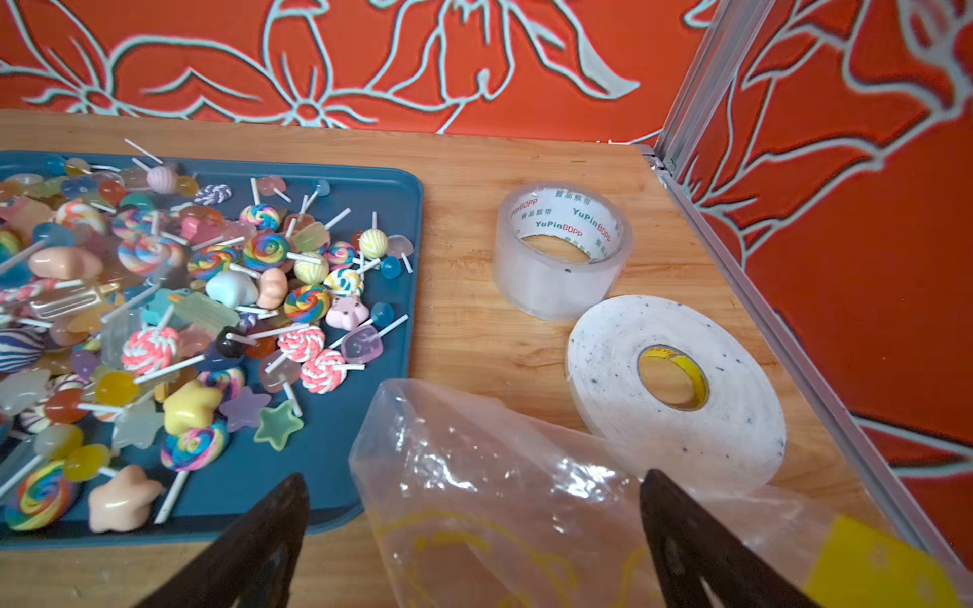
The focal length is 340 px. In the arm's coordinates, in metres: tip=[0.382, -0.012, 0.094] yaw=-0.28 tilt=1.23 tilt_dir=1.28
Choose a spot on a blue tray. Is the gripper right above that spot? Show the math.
Blue tray: at (224, 488)
Spot straight below the gripper: (469, 547)
Error right in the picture ~ -0.113 m
Error up in the picture ~ 0.018 m
Picture right, in the arm's axes = (cos(yaw), sin(yaw)) = (cos(-0.28), sin(-0.28)) = (0.961, -0.276)
Picture up, in the arm's axes = (-sin(yaw), cos(yaw)) = (0.276, 0.961)
Move = error right * picture right + error up * picture up = -0.113 * (0.961, -0.276) + 0.018 * (0.276, 0.961) = (-0.104, 0.048) m
Target = tip + move = (0.382, -0.012) + (-0.104, 0.048) = (0.278, 0.036) m
Distance to move = sqrt((-0.104)**2 + 0.048**2) = 0.115 m
Lined up (within 0.02 m)? 0.115 >= 0.02, so no
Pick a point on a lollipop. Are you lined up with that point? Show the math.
Lollipop: at (309, 300)
Spot straight below the gripper: (469, 547)
Error right in the picture ~ -0.100 m
Error up in the picture ~ 0.111 m
Picture right, in the arm's axes = (cos(yaw), sin(yaw)) = (cos(-0.28), sin(-0.28)) = (0.961, -0.276)
Picture up, in the arm's axes = (-sin(yaw), cos(yaw)) = (0.276, 0.961)
Move = error right * picture right + error up * picture up = -0.100 * (0.961, -0.276) + 0.111 * (0.276, 0.961) = (-0.065, 0.134) m
Target = tip + move = (0.382, -0.012) + (-0.065, 0.134) = (0.317, 0.122) m
Distance to move = sqrt((-0.065)**2 + 0.134**2) = 0.149 m
Lined up (within 0.02 m)? 0.149 >= 0.02, so no
